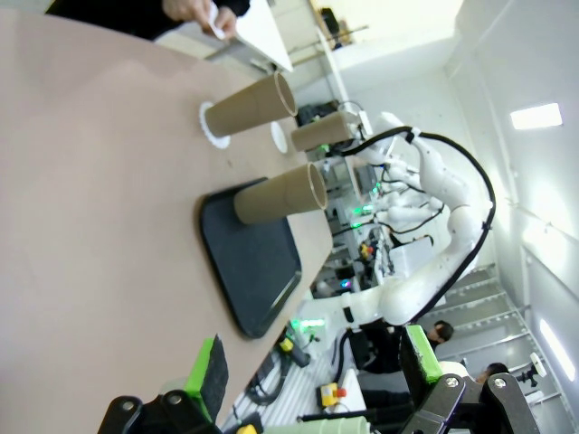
For this image, determine the depth of the beige-tan counter at (91, 180). [feet] Leave out the unit.
Answer:
1.1
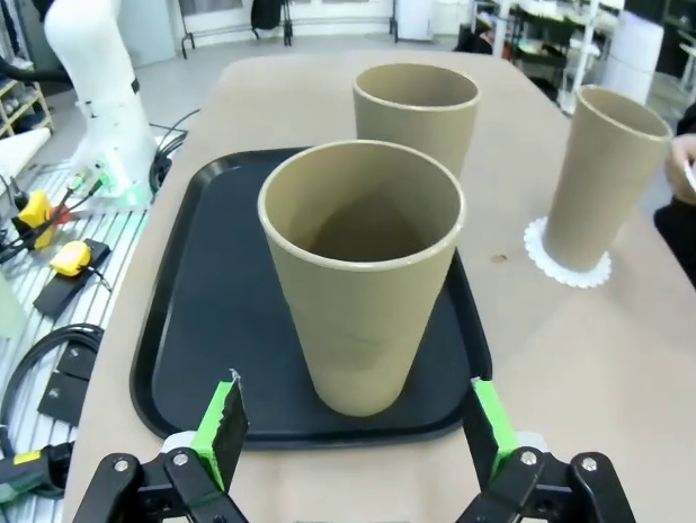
For this image, determine the depth of the tray at (198, 320). [feet] Leave out the unit.
Answer:
1.0
